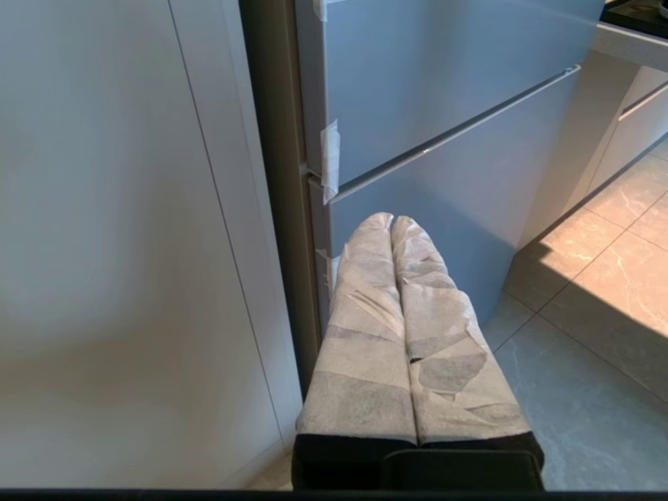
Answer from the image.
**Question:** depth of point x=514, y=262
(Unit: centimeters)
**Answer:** 161.5cm

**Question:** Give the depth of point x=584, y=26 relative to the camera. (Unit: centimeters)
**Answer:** 76.8cm

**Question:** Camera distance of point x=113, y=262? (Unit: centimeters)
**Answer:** 51.5cm

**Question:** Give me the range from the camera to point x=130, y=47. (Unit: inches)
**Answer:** 16.1in

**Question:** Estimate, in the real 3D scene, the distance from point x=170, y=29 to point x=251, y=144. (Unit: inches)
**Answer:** 6.4in

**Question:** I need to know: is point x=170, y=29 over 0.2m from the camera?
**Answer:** yes

